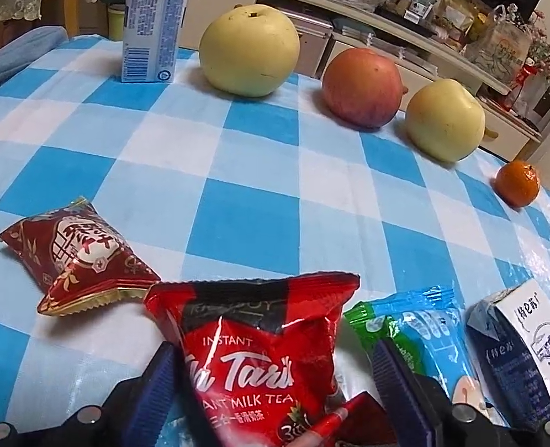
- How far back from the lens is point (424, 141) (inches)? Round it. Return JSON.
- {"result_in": 11}
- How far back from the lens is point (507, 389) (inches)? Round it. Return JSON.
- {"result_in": 5}
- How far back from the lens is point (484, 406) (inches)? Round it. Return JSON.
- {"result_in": 4}
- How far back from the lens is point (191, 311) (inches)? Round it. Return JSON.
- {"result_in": 4}
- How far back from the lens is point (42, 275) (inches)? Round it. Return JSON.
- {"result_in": 4}
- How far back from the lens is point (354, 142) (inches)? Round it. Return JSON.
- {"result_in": 11}
